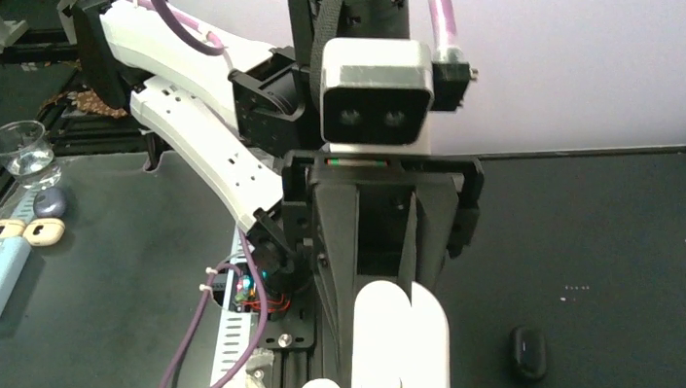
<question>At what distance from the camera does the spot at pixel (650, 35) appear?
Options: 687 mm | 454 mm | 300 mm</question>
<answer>687 mm</answer>
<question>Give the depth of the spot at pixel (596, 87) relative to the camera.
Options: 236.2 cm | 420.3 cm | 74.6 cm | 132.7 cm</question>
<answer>74.6 cm</answer>
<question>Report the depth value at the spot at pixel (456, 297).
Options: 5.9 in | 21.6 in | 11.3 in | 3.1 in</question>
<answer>21.6 in</answer>
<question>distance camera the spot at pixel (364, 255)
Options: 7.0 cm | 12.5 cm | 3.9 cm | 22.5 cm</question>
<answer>22.5 cm</answer>
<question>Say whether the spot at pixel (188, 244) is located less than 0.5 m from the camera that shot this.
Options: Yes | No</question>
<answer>No</answer>
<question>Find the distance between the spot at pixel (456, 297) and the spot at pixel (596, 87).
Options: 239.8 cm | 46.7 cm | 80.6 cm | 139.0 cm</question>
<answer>46.7 cm</answer>
